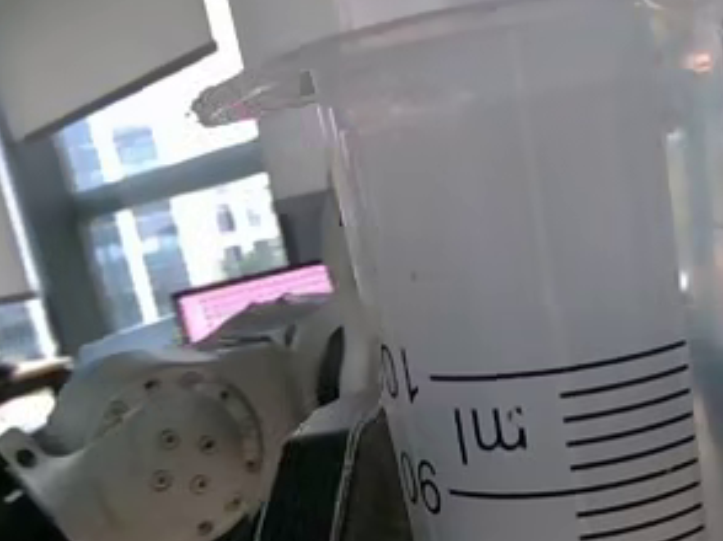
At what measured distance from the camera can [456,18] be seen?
0.250ft

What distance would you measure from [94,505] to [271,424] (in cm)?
5.3

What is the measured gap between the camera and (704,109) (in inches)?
3.11

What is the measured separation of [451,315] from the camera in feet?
0.261

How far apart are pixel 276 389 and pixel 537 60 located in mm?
223

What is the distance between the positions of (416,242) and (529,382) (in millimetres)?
15

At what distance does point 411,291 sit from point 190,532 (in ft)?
0.717

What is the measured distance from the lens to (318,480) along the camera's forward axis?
0.081 m

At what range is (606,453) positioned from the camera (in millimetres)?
77

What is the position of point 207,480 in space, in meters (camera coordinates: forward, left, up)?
(0.282, 0.043, -0.060)

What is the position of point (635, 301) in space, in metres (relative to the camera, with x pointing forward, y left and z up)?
(0.076, -0.022, -0.002)

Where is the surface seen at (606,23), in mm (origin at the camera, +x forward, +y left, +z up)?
(75, -19, 19)

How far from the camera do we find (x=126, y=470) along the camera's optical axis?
277mm

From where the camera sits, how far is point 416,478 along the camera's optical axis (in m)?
0.085

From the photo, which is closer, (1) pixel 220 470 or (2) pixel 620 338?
(2) pixel 620 338

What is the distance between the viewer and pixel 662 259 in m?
0.077

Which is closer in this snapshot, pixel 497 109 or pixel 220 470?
pixel 497 109

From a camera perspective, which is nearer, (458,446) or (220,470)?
(458,446)

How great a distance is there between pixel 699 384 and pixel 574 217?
18mm

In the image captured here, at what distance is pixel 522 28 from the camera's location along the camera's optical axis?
7.5 centimetres
